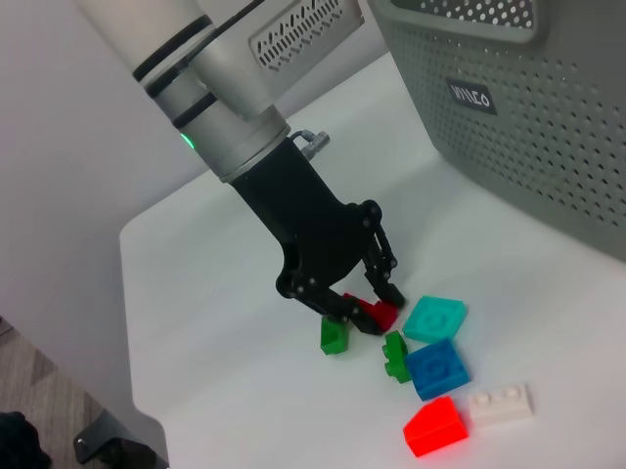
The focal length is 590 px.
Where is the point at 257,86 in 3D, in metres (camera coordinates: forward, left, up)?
(0.303, 0.031, 0.077)

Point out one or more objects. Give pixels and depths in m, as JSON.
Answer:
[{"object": "dark red block", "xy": [377, 316], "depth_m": 0.423}]

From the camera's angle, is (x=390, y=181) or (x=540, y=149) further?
(x=390, y=181)

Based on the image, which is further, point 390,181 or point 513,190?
point 390,181

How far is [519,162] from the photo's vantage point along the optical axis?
0.391 metres

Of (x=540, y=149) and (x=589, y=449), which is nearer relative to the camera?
(x=589, y=449)

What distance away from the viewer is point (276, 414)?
16.24 inches

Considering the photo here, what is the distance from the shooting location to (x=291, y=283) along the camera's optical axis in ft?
1.233

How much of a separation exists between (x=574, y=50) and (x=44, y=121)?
0.662 metres

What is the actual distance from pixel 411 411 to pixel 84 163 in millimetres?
596

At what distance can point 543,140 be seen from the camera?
34.8 cm

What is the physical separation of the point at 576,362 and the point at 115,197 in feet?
2.154

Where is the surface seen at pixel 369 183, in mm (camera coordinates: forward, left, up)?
(589, -50, 54)

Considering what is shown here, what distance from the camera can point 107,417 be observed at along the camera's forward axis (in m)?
1.600

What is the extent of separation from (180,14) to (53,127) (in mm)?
520

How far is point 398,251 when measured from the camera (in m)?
0.484

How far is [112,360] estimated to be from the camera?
0.934 metres

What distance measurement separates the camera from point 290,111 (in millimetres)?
859
